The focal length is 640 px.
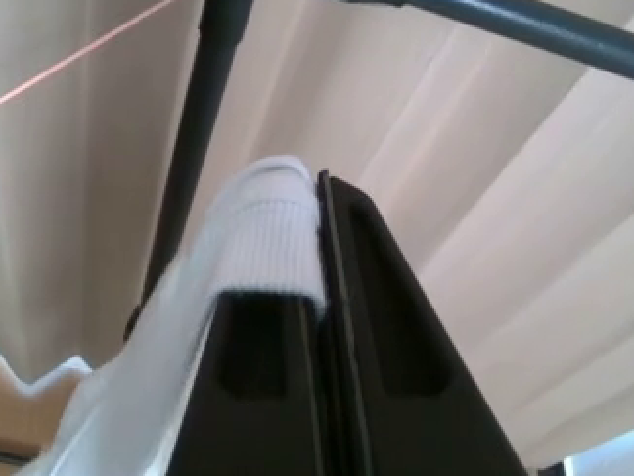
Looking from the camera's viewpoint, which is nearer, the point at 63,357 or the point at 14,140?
the point at 14,140

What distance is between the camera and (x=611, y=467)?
4.326 ft

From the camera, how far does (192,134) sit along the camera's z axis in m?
0.361

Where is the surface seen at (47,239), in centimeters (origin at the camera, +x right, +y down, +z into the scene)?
(-40.1, 0.3, 92.4)

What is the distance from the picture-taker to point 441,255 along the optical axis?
2.899 ft

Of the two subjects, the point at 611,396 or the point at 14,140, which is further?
the point at 611,396

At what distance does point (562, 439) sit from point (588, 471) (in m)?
0.102

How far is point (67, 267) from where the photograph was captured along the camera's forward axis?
40.14 inches

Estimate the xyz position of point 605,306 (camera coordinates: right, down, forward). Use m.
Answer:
(0.407, 0.097, 0.945)

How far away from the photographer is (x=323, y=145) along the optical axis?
74.8cm

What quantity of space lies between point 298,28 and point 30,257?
21.66 inches

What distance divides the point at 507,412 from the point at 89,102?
949mm

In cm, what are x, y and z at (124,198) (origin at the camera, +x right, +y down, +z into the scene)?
(-25.6, -5.2, 83.2)

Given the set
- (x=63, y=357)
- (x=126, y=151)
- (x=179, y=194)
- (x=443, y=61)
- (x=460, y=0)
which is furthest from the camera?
(x=63, y=357)

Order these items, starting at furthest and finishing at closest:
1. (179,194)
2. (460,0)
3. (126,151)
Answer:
(126,151), (179,194), (460,0)

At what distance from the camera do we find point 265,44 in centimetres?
64.4

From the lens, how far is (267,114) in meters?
0.745

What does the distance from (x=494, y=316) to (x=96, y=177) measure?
24.32 inches

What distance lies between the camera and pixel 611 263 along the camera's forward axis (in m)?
0.862

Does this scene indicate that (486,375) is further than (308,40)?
Yes

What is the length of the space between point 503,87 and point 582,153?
0.130 metres

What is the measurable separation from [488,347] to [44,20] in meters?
0.815

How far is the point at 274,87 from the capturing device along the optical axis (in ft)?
2.327
